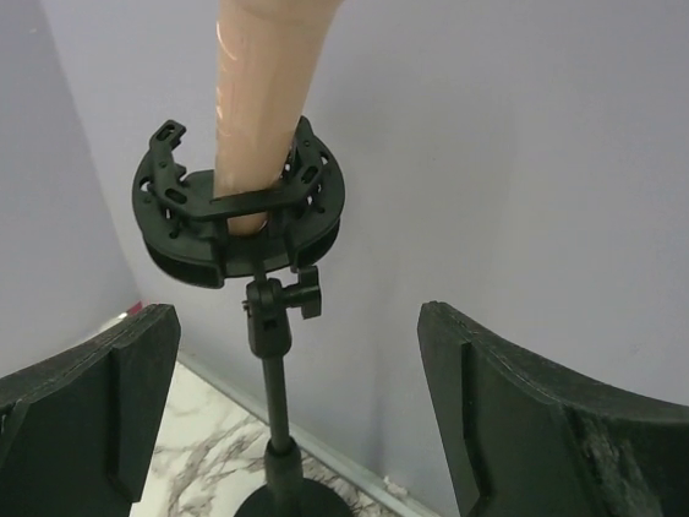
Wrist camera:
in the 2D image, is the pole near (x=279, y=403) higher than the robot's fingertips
No

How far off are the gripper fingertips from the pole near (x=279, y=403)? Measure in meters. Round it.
0.13m

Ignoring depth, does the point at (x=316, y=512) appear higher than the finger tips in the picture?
No

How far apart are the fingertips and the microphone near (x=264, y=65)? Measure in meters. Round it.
0.08m

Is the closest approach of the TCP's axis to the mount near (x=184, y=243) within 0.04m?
No

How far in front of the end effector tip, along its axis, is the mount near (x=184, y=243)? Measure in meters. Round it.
0.06m

